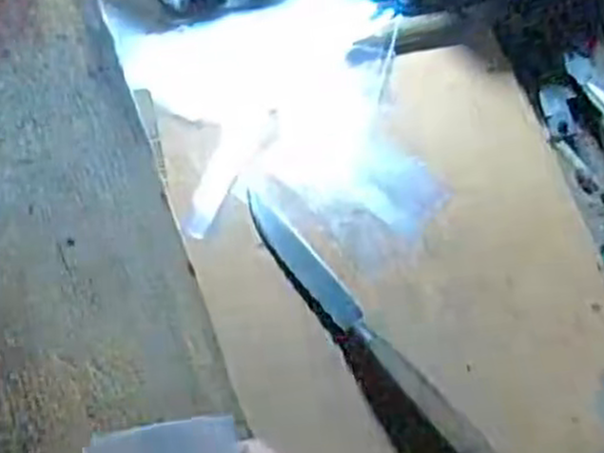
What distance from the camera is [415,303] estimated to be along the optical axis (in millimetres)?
601

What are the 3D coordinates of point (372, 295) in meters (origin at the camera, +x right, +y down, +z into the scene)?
(0.048, 0.051, 0.596)

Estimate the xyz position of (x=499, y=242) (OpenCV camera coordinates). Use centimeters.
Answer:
(14.5, 1.0, 62.5)

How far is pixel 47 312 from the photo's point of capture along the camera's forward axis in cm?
49.1

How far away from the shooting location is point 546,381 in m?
0.597

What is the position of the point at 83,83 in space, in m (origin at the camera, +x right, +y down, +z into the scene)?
(-0.171, -0.112, 0.556)

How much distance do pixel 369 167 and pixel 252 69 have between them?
13.1 cm

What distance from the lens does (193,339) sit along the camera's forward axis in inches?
20.18

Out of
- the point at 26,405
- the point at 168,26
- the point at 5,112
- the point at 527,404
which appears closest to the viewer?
the point at 26,405

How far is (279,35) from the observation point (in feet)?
2.222

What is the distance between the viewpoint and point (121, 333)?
0.501 m

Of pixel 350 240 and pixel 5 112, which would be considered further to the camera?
pixel 350 240

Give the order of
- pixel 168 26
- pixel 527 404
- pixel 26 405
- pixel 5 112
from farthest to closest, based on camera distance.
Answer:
pixel 168 26
pixel 527 404
pixel 5 112
pixel 26 405

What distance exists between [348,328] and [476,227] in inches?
5.30

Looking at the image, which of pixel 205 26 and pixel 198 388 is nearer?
pixel 198 388

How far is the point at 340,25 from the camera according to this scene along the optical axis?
693 mm

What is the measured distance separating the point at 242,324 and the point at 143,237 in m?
0.097

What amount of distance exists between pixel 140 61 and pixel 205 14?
77mm

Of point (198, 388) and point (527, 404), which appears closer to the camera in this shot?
point (198, 388)

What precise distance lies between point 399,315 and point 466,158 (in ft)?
0.494

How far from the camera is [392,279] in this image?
0.606 metres

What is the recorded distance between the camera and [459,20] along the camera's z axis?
2.281ft

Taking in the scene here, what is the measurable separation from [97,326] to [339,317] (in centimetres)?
18.3
